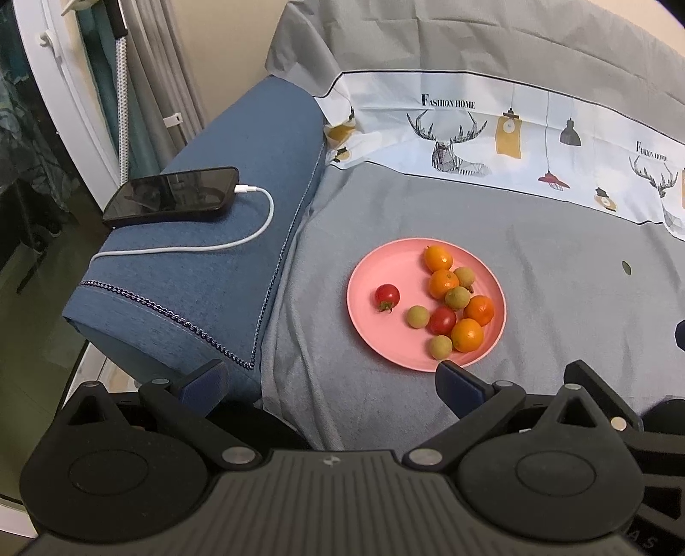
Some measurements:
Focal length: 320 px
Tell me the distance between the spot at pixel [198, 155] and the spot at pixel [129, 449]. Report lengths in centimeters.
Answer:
They're about 40.9 cm apart.
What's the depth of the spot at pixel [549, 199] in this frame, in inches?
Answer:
The camera is 19.6 in from the spot at pixel [549, 199].
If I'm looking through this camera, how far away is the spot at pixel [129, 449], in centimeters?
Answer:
Close to 5.3 cm.
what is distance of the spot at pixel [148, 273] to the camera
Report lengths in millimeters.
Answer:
About 247 mm.
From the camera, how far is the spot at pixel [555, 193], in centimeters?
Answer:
Somewhere near 50.2 cm.
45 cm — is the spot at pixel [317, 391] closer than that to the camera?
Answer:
Yes.
